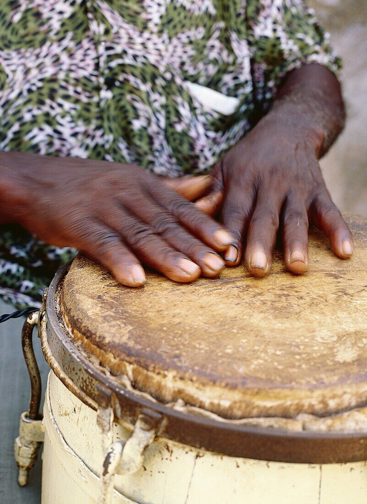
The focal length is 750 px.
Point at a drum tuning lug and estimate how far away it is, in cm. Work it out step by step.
Position in the image: (32, 414)
Edges: (23, 485), (32, 313)
Size in pixels = sqrt((32 - 23)^2 + (485 - 313)^2) = 172 px
True size: about 16.0 cm
Distance from the camera = focal length * true size / size in pixels = 750 * 16.0 / 172 = 69.8 cm
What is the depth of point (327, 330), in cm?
55.7
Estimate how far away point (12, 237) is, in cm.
88.8
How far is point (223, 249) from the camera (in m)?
0.636
